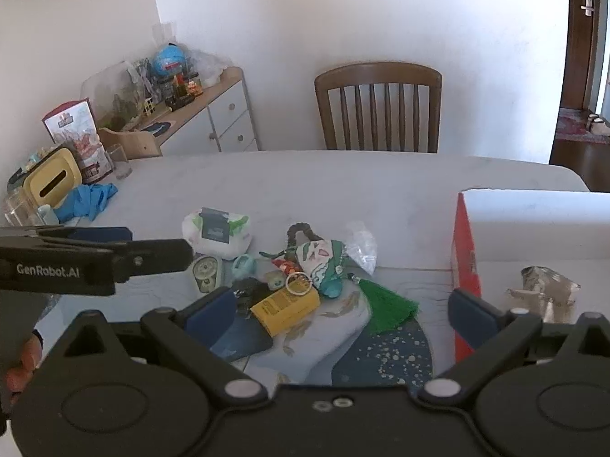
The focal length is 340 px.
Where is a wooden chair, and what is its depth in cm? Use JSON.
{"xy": [378, 107], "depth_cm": 125.1}
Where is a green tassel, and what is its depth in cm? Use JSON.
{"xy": [389, 302], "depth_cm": 38.8}
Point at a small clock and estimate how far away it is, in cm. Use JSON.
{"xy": [205, 272], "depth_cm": 44.5}
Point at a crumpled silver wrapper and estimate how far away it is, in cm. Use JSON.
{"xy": [548, 288], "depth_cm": 32.2}
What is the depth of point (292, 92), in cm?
131.6
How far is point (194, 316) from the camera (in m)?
0.095
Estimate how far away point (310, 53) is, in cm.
120.5
